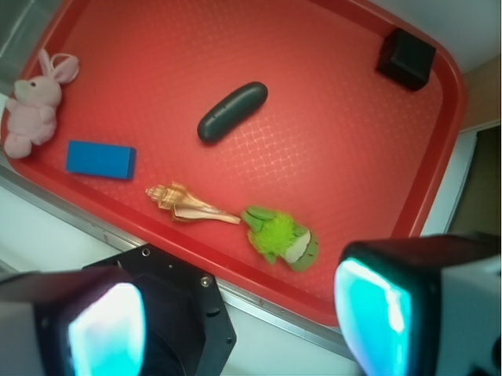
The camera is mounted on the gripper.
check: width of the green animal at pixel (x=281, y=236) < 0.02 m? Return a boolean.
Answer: false
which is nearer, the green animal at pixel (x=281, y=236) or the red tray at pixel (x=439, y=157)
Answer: green animal
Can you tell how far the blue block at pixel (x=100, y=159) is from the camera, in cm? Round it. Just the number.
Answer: 23
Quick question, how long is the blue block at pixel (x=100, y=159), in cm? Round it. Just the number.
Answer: 6
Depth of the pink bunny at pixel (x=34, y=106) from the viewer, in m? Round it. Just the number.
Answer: 0.22
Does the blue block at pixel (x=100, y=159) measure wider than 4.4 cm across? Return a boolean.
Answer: false
